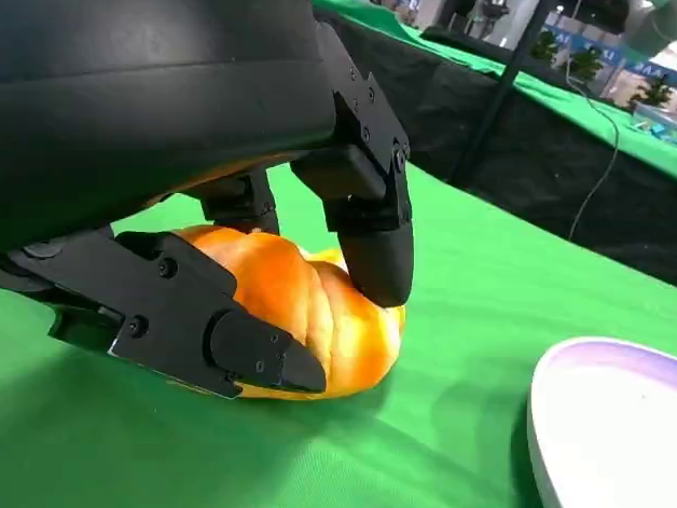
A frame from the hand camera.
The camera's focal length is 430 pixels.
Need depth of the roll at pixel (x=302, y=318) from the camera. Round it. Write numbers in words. Thirteen centimetres.
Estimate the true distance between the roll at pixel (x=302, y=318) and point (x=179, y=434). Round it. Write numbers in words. Six centimetres.
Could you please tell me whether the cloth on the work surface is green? Yes, the cloth on the work surface is green.
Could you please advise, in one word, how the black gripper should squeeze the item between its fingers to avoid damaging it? Gently
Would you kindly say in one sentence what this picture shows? A black robotic hand is holding an orange-brown, bread-like item over a green surface, with a white rounded dish at the lower right.
